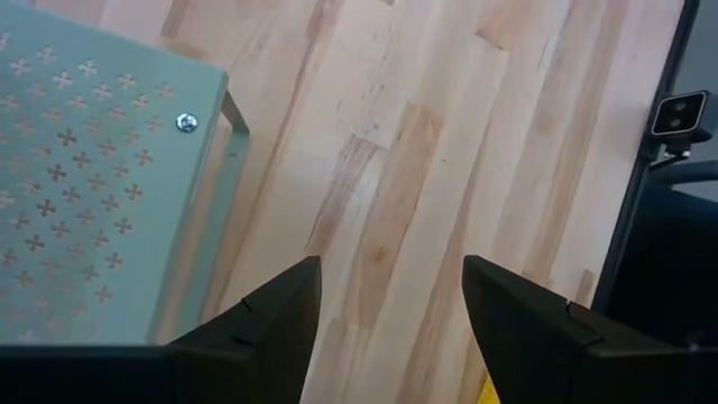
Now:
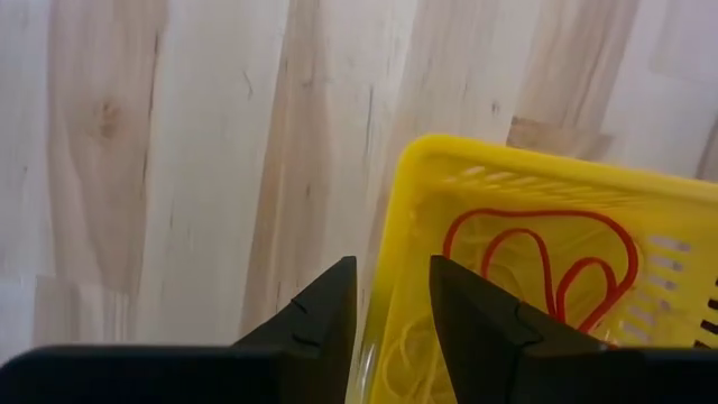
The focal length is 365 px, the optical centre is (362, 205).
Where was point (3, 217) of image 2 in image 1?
[324, 291]
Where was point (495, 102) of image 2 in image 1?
[517, 264]
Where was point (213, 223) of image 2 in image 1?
[412, 301]
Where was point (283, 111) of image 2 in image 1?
[447, 259]
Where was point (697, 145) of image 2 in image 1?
[577, 285]
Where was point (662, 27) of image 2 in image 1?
[568, 245]
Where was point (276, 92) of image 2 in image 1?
[446, 252]
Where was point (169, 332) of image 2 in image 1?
[382, 349]
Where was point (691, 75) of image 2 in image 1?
[576, 261]
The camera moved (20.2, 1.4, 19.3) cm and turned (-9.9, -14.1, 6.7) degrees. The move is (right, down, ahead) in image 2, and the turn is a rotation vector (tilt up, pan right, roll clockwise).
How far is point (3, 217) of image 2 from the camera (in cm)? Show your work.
Same point in image 1: (324, 291)
Lens distortion: small
Without the rotation = (324, 291) rotated by (9.9, 14.1, -6.7) degrees = (421, 225)
Shift in x = 421 - 3 = 418 px
Pixels from centre = 421 - 362 = 59 px
Depth = (focal length * move right - pixels from centre * move ahead) / shift = (365 * 20.2 - 59 * 19.3) / 418 = (7373 - 1138.7) / 418 = 6234.3 / 418 = 14.9 cm
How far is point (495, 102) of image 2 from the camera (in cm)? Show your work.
Same point in image 1: (517, 264)
Lens distortion: small
Without the rotation = (517, 264) rotated by (9.9, 14.1, -6.7) degrees = (639, 178)
Shift in x = 639 - 495 = 144 px
Pixels from centre = 639 - 362 = 277 px
Depth = (focal length * move right - pixels from centre * move ahead) / shift = (365 * 20.2 - 277 * 19.3) / 144 = (7373 - 5346.1) / 144 = 2026.9 / 144 = 14.1 cm
